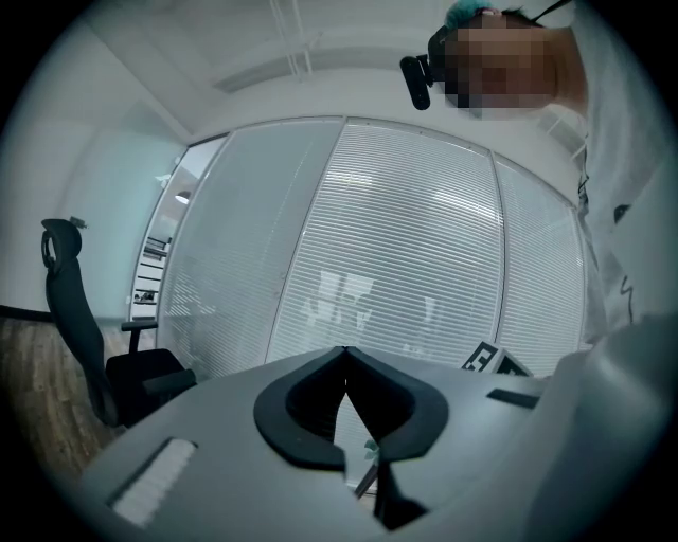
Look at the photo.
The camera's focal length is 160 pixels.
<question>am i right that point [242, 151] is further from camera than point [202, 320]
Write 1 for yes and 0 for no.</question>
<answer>1</answer>
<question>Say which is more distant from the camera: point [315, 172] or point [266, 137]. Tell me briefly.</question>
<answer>point [266, 137]</answer>
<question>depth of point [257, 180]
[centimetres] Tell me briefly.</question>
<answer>The camera is 93.1 cm from point [257, 180].</answer>
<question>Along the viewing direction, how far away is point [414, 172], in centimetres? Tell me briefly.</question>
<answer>79.4 cm.</answer>
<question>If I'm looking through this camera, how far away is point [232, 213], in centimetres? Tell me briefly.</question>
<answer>91.0 cm, roughly.</answer>
